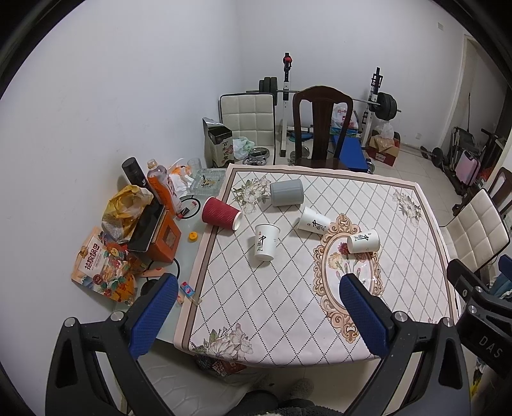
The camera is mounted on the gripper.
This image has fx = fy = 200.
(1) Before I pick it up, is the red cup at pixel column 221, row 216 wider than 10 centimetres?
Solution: No
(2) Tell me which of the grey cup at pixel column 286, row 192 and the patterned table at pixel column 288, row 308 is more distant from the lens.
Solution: The grey cup
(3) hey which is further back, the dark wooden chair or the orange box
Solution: The dark wooden chair
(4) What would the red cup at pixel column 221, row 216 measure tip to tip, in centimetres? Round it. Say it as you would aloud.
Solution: Twelve centimetres
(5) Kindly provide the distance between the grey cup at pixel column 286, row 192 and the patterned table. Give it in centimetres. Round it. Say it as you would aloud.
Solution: Thirty-five centimetres
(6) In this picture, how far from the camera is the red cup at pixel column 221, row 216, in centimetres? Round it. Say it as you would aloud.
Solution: Fifty-eight centimetres
